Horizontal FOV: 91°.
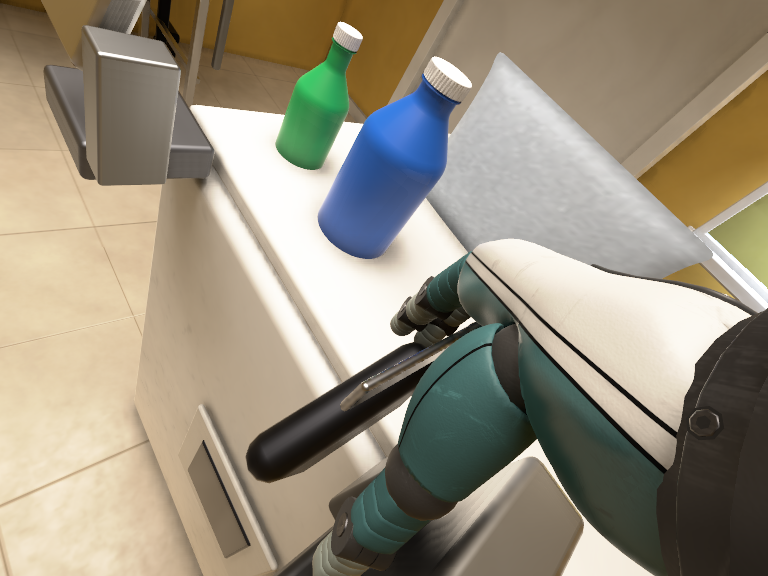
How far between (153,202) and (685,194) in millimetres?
2540

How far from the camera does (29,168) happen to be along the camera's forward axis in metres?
1.542

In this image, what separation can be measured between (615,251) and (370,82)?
10.061 feet

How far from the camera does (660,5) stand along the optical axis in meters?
1.681

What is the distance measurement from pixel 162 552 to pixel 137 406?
1.375 feet

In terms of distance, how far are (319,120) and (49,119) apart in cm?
195.5

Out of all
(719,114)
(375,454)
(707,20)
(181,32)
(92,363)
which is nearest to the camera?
(375,454)

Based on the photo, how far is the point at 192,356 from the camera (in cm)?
69.8

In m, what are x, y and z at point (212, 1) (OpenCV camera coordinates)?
(-1.146, -1.915, 2.544)

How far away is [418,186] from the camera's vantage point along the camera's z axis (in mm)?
431

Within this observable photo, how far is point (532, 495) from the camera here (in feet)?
0.850

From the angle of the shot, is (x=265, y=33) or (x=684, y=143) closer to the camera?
(x=684, y=143)

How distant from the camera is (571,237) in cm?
53.0

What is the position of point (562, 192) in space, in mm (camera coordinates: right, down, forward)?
(248, -133, 528)

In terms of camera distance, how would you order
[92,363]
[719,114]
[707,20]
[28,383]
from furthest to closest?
1. [719,114]
2. [707,20]
3. [92,363]
4. [28,383]

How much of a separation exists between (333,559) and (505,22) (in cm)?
265.7

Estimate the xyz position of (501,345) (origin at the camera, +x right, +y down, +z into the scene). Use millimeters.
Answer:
(27, 13, 87)

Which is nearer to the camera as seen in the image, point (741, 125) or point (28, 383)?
point (28, 383)

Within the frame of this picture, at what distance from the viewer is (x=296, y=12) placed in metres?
2.911

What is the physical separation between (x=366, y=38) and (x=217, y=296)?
10.363ft

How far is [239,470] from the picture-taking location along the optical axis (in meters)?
0.654

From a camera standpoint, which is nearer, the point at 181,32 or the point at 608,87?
the point at 608,87

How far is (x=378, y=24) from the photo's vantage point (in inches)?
114.26
